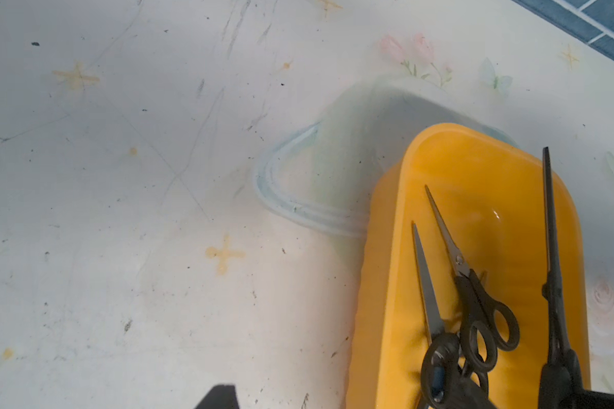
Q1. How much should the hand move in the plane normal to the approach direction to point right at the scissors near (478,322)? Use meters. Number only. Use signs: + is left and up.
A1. (-0.104, -0.121)

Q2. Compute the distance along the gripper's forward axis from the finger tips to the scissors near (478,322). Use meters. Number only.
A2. 0.131

